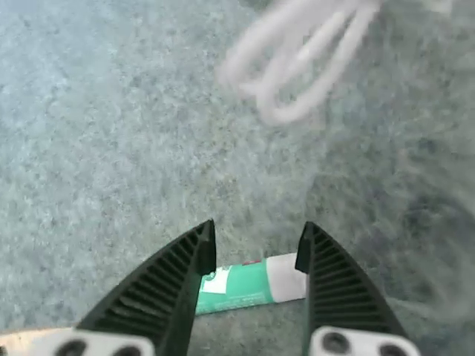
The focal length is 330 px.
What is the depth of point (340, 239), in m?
0.158
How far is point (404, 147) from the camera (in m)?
0.166
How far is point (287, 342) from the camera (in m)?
0.149
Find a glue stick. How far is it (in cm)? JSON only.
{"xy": [271, 279], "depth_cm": 14.8}
